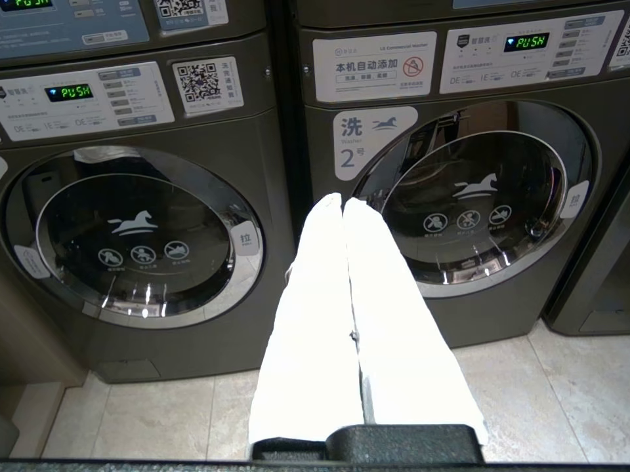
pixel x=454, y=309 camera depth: 1.205 m.
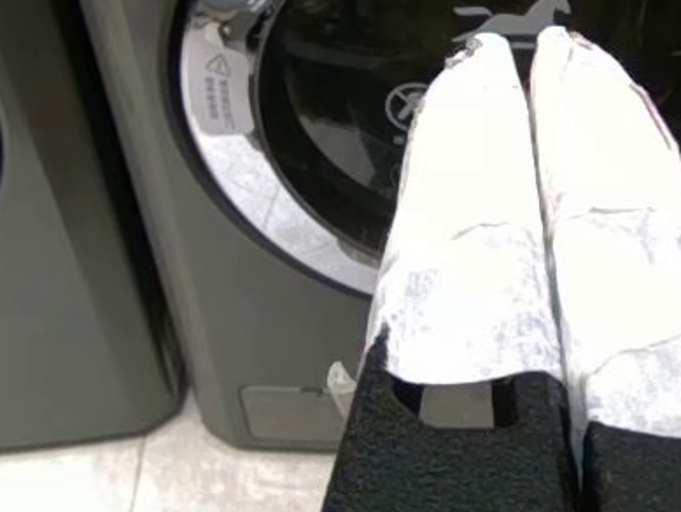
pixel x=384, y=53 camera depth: 0.907 m.
